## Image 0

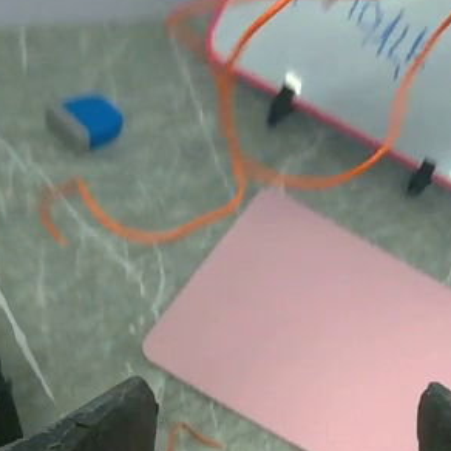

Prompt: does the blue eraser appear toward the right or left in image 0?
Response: left

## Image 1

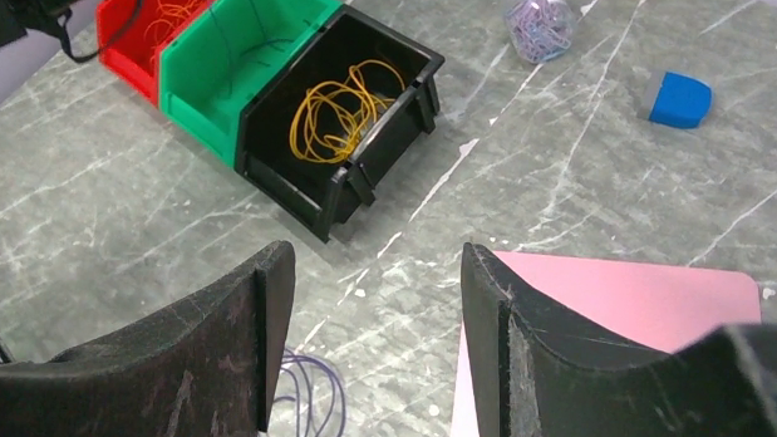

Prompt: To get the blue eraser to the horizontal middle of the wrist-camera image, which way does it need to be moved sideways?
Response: left

